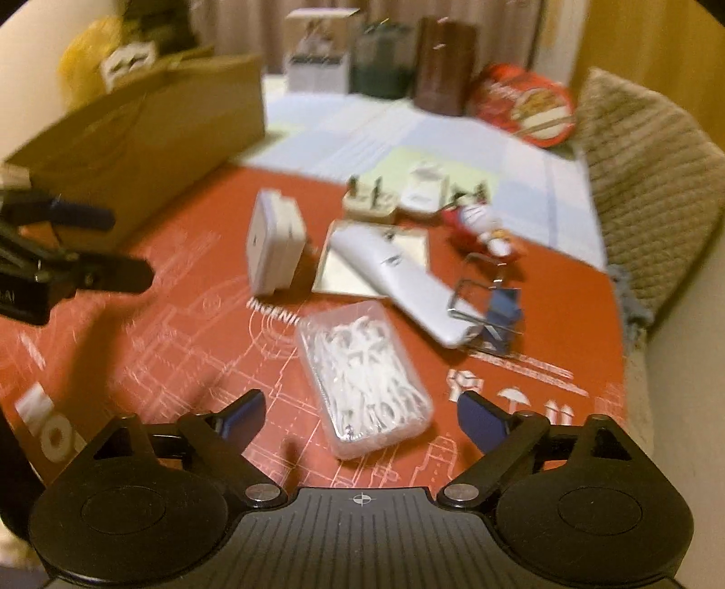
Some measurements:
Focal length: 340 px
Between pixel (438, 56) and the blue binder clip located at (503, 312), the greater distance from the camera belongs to pixel (438, 56).
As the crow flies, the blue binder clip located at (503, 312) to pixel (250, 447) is eighteen centimetres.
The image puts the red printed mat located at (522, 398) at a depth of twenty-one centimetres.
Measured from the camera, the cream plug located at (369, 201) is thirty-one centimetres away.
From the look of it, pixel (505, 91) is forty-eight centimetres from the camera.
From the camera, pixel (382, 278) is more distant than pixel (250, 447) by seven centimetres.
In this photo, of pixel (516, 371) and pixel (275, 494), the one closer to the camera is pixel (275, 494).
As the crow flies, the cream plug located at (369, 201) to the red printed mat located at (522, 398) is twenty-two centimetres.
